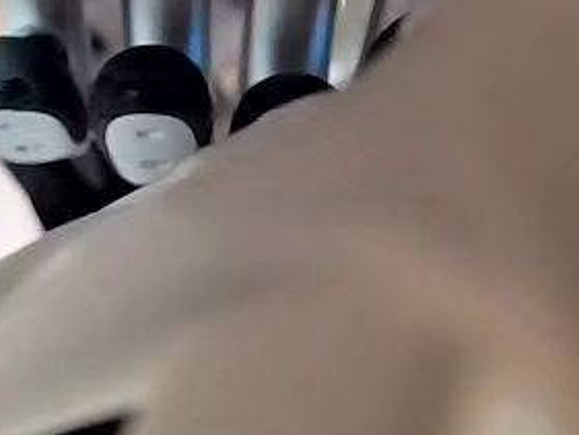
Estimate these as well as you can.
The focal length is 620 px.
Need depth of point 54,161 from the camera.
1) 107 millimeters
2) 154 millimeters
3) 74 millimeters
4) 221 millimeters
1
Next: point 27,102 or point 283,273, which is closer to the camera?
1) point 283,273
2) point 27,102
1
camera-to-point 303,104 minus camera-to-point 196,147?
-25 millimeters
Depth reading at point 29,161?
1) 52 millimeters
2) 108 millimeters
2
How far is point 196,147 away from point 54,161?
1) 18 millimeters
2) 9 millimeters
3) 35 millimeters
3
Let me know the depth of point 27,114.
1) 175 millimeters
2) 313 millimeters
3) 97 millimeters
3
